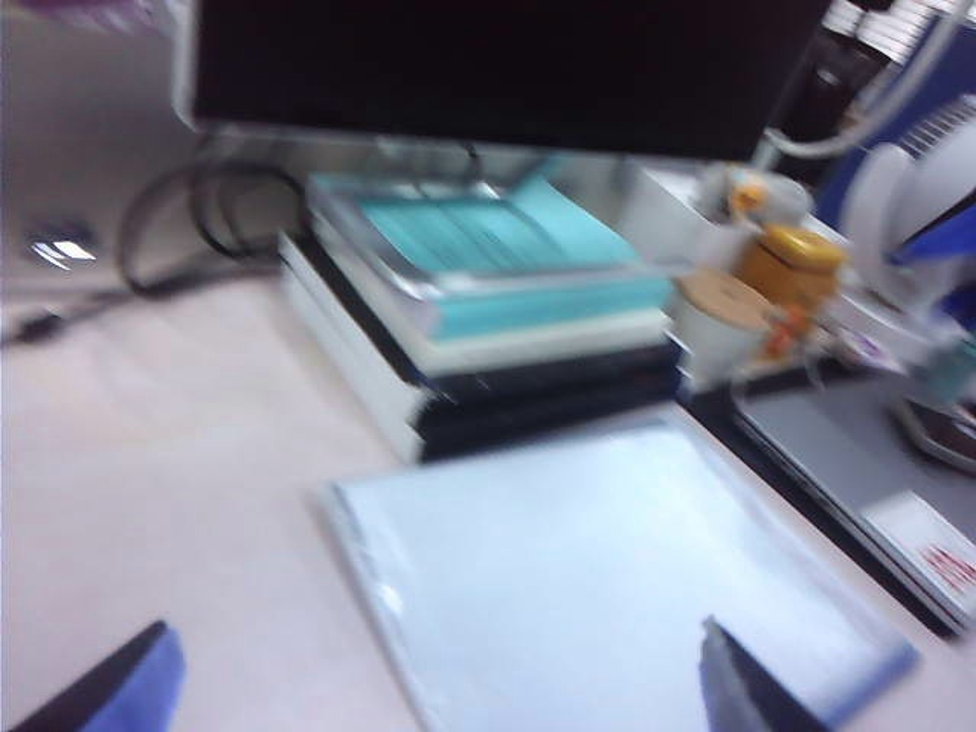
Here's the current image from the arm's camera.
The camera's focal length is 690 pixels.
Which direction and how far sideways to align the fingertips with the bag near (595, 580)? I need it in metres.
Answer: About 0.065 metres to the right.
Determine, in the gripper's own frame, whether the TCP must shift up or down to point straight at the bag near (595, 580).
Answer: Go down.
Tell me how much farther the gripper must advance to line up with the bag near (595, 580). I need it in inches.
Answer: About 9.7 inches, forward only.
